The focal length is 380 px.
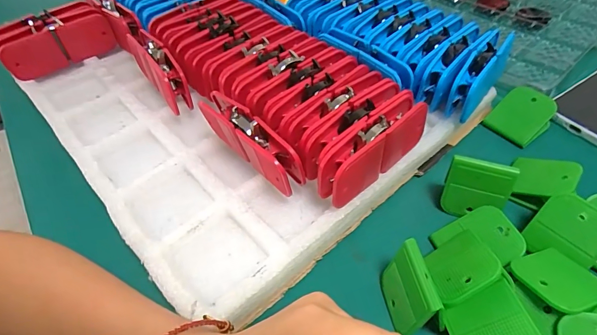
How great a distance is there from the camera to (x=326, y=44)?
14.37 inches

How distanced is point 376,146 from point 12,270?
0.826 feet

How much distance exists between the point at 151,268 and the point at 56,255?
61 mm

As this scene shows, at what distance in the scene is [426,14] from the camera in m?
0.402

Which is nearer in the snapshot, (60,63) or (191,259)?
(191,259)

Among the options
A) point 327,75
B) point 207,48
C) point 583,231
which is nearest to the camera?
point 583,231

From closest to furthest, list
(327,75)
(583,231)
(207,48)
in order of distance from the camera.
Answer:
1. (583,231)
2. (327,75)
3. (207,48)

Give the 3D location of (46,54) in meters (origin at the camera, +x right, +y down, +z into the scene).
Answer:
(-0.274, -0.123, 0.421)

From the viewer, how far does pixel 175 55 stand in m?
0.374

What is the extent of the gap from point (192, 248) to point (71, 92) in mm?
253

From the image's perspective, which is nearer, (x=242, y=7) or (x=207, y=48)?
(x=207, y=48)

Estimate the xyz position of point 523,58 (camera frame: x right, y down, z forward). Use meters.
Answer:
(0.276, -0.134, 0.458)

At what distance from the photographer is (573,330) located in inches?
8.86

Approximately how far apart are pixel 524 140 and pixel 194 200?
0.314m

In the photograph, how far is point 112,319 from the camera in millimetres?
226

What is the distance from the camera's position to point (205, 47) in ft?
1.221

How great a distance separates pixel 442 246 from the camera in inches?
11.33

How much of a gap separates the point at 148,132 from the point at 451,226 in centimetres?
28.7

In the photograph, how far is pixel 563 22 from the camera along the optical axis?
1.669 ft

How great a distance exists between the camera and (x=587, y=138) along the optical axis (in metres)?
0.368

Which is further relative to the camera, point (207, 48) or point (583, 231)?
point (207, 48)

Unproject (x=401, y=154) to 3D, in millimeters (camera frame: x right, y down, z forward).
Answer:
(89, -11, 323)

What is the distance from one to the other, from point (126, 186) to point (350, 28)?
0.261m
